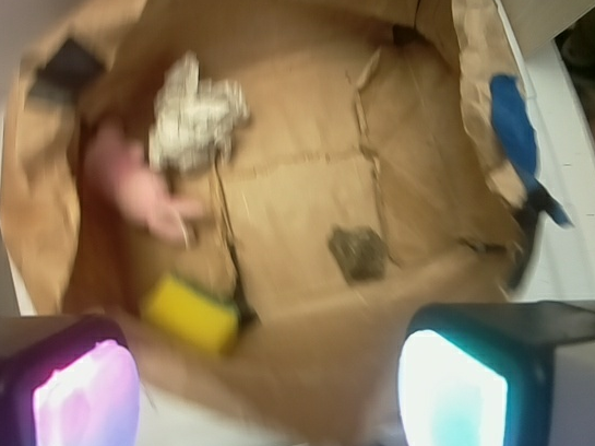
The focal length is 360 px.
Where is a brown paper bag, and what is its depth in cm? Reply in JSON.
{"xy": [368, 133], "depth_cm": 25.2}
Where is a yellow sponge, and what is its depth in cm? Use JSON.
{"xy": [203, 320], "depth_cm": 21.1}
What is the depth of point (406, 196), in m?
0.249
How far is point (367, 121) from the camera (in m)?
0.252
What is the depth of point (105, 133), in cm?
24.0
